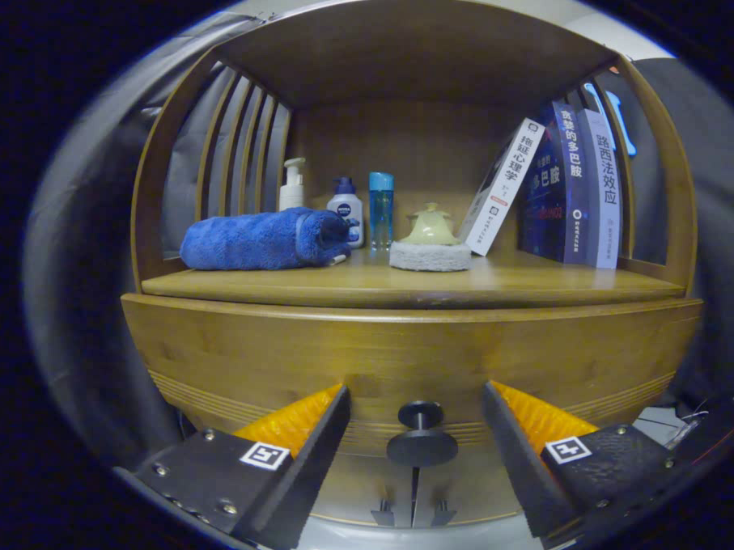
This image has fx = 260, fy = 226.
(1) Out of the little pale lidded pot at pixel x=430, y=226 and the blue cap at pixel x=345, y=187, which is closer in?
Solution: That would be the little pale lidded pot.
(2) How do the white pump bottle at pixel x=292, y=185 and the spot at x=288, y=222 compare, which is closer to the camera?
Solution: It's the spot at x=288, y=222.
(3) Tell me the distance from the camera to the small round knob at pixel x=421, y=441. Use inches.
Solution: It's roughly 4.2 inches from the lens.
(4) How far into the scene is the drawer at pixel x=410, y=351, counting from the camera (inches)?
Solution: 5.3 inches from the camera.
(5) Which one is closer to the lens, the spot at x=453, y=308 or the rolled blue towel at pixel x=260, y=239, in this image?
Solution: The spot at x=453, y=308 is nearer.
(6) Find the real distance, not the image one, between the spot at x=288, y=222 and the little pale lidded pot at pixel x=430, y=226. Use inches.
Solution: About 4.9 inches.
